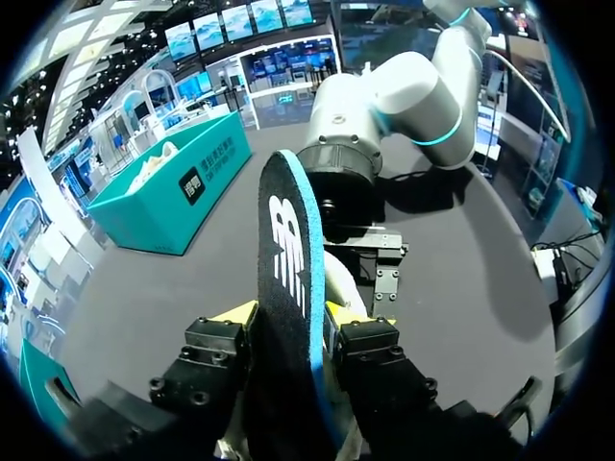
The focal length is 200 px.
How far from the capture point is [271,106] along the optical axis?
4634 mm

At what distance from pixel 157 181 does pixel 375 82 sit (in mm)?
337

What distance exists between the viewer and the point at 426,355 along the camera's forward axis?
5.73 inches

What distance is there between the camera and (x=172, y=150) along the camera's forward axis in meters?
0.458

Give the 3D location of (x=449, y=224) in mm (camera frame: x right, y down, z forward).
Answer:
(228, -9, 252)

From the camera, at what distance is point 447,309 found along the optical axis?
172mm

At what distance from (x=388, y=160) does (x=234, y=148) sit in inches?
14.39

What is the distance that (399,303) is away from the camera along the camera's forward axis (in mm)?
196

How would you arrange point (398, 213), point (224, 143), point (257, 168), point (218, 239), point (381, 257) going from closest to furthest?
point (381, 257) → point (398, 213) → point (218, 239) → point (224, 143) → point (257, 168)

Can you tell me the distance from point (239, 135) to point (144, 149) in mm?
5528

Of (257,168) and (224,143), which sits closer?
(224,143)

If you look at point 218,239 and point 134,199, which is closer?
point 134,199

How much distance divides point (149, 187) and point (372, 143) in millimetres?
303

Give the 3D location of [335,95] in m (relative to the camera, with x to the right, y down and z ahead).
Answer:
(0.047, -0.178, 0.224)

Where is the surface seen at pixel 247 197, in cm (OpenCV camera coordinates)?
(-10.6, -6.5, 39.5)

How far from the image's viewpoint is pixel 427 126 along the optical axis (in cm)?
18.4

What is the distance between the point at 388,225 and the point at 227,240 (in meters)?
0.252

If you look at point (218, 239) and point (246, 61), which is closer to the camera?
point (218, 239)

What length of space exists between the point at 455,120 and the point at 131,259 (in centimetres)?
61.9

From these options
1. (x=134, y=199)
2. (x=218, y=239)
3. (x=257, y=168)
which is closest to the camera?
(x=134, y=199)

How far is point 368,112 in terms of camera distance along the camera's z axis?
0.212 meters

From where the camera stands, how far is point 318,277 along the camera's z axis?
0.081 metres

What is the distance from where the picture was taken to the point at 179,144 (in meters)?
0.539
